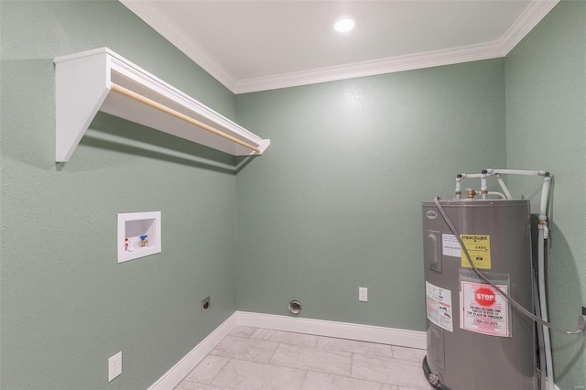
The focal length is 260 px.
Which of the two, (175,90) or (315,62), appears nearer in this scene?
(175,90)

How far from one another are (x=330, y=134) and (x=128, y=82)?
1.59 meters

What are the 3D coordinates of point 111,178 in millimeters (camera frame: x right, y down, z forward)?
(-933, -82, 1338)

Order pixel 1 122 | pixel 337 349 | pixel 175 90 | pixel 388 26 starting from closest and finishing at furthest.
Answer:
pixel 1 122 → pixel 175 90 → pixel 388 26 → pixel 337 349

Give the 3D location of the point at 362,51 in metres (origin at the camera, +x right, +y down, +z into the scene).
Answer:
(0.55, -1.13, 2.06)

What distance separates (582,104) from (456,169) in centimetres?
83

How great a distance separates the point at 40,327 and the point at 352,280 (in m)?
1.99

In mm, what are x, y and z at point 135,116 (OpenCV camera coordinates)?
(-869, -431, 1435)

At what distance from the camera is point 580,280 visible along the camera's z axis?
132 centimetres

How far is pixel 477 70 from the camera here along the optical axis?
2041 millimetres

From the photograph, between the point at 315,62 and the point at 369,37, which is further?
the point at 315,62

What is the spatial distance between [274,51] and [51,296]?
2013mm

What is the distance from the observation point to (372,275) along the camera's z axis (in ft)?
7.36

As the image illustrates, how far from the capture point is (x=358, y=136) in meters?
2.28

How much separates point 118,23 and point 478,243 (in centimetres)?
231

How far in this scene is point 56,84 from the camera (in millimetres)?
1119

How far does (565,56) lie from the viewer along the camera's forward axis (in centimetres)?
140

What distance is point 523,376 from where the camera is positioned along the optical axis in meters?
1.41

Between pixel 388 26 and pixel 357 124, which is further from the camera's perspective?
pixel 357 124

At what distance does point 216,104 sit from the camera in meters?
2.27

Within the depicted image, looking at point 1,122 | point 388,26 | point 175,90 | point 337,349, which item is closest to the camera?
point 1,122

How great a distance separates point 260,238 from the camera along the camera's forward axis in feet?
8.26

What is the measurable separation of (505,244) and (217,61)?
2.40 meters
